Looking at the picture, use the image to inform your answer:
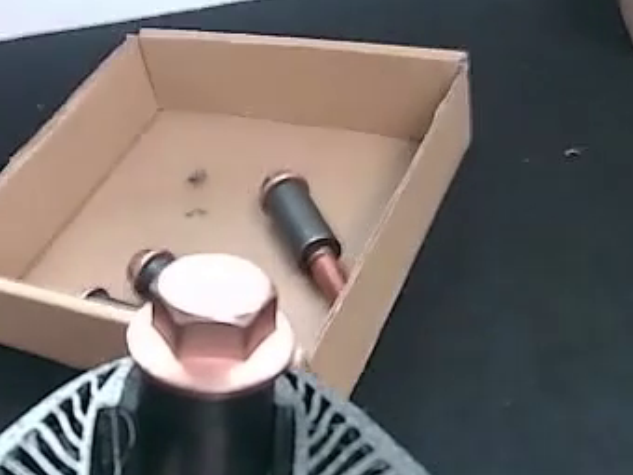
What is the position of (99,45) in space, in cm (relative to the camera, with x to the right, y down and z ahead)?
(-12.5, -11.1, 47.8)

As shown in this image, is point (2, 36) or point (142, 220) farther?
point (2, 36)

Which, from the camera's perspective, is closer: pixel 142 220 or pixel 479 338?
pixel 479 338

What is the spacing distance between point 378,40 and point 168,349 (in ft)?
1.110

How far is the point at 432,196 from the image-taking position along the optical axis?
12.53 inches

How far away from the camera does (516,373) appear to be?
0.888 ft

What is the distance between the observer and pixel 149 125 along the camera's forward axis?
15.44 inches

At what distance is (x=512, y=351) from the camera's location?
0.908 feet

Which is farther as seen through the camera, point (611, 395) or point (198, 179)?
point (198, 179)

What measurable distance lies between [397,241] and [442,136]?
47 millimetres

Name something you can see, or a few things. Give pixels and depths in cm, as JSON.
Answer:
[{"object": "sleeved bolt", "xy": [203, 449], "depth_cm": 11.3}]

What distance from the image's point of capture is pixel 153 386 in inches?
4.36

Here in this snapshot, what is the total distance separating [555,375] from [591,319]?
2.5cm

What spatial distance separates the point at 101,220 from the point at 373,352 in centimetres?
13.5

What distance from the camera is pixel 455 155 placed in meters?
0.335

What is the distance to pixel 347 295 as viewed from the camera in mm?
248

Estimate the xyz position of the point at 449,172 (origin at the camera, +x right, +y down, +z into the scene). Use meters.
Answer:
(0.051, -0.025, 0.334)

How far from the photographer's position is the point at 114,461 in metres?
0.110
